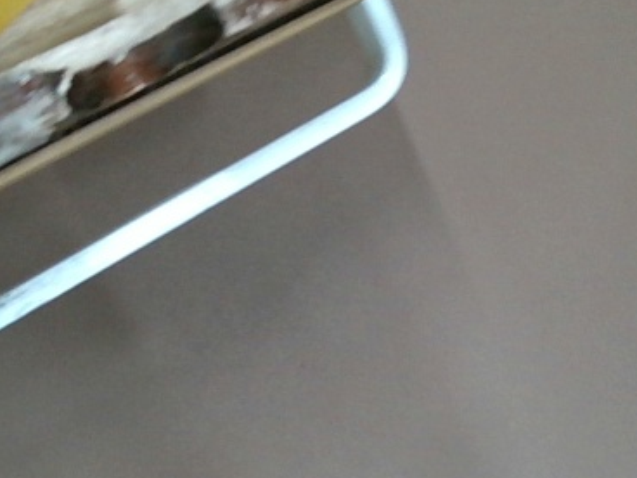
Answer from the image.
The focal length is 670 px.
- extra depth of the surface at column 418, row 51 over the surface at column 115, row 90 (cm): 23.3
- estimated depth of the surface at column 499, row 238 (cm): 38.8
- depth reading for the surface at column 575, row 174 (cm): 40.7
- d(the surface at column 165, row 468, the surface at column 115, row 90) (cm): 23.2
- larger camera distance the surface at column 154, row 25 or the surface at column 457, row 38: surface at column 457, row 38
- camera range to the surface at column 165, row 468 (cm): 32.0
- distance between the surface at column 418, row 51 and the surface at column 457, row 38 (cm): 2.6
